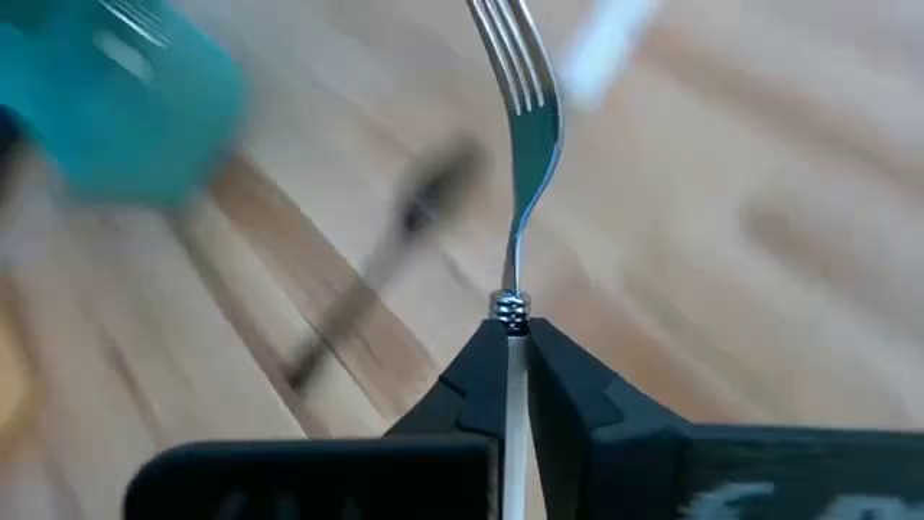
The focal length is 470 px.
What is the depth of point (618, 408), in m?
0.07
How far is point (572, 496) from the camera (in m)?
0.07
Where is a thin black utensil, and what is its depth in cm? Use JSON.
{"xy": [443, 178], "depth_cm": 25.2}
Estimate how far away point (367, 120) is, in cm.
27.9
